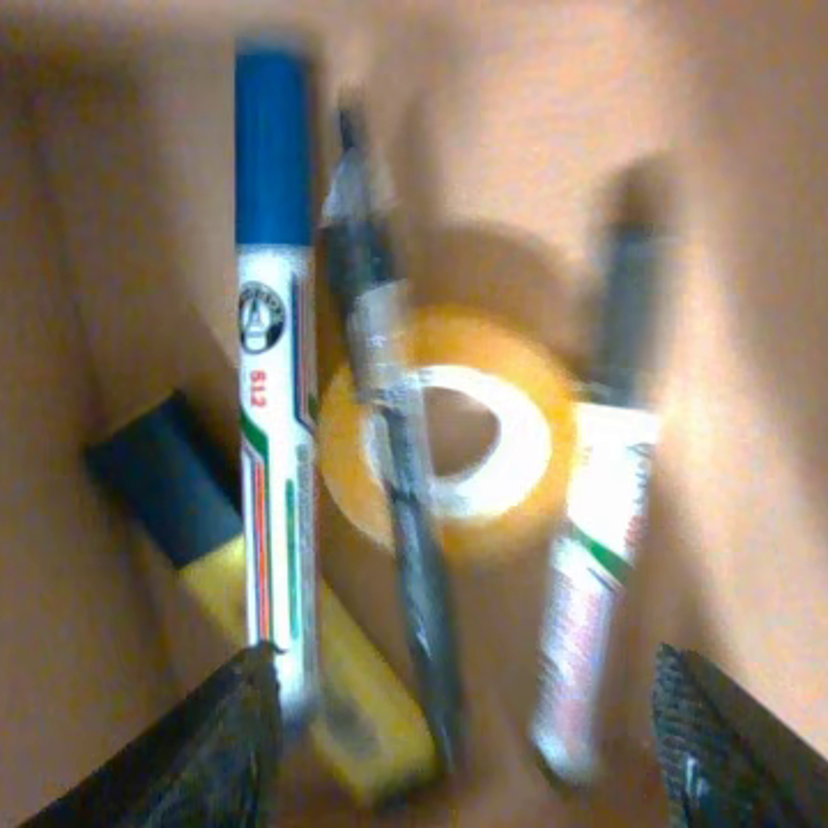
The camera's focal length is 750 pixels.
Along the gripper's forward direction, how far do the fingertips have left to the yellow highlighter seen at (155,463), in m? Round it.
0.06 meters
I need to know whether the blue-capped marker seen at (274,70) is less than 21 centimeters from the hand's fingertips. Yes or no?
yes
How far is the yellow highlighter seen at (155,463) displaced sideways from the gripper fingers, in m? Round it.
left 0.07 meters
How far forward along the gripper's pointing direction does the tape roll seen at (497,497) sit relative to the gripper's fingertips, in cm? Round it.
7 centimeters
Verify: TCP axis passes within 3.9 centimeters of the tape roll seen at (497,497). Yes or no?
yes
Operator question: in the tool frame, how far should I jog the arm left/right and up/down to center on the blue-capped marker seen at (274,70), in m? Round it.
left 0.04 meters; up 0.07 meters
